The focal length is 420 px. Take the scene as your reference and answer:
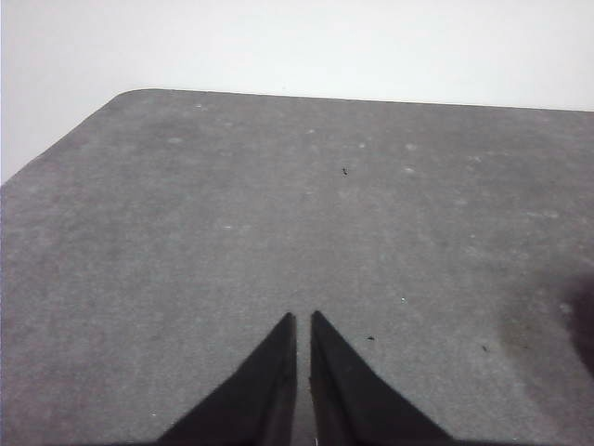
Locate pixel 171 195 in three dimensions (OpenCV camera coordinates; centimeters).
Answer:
(-13.0, -2.7, 41.4)

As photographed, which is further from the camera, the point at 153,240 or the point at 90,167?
the point at 90,167

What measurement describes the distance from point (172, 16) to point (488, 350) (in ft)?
2.052

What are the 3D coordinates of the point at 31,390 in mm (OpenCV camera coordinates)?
(-149, 91, 230)

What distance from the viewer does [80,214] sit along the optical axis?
0.378m

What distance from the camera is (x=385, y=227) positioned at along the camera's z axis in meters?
0.387

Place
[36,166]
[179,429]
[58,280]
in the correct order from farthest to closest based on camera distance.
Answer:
[36,166]
[58,280]
[179,429]

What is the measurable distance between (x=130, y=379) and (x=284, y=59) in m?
0.563

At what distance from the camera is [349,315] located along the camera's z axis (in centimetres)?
29.0

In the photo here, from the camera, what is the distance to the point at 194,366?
0.249 meters

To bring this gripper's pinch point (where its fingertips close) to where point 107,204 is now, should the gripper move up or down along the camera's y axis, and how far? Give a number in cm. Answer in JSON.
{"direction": "up", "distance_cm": 4.7}

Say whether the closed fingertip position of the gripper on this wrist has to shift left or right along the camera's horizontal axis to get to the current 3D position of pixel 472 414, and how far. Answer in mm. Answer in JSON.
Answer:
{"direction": "right", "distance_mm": 92}

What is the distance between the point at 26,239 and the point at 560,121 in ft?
2.401

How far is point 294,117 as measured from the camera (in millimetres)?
623

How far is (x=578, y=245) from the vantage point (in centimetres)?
37.8

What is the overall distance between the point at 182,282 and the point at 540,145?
51.3 cm

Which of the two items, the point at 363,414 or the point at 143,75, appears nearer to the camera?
the point at 363,414

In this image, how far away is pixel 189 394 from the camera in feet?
0.766

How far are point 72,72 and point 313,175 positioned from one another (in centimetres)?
47.6

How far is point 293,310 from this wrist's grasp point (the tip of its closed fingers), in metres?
0.170

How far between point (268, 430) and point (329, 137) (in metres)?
0.512

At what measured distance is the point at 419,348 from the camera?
269 mm

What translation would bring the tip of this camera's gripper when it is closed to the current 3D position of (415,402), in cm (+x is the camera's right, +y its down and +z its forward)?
(6.1, 7.1, 11.3)

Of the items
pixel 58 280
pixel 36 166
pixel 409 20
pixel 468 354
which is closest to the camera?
pixel 468 354

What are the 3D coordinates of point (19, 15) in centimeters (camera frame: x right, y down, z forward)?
(-42.9, -31.3, 63.1)

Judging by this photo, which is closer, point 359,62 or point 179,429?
point 179,429

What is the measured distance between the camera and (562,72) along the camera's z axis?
27.24 inches
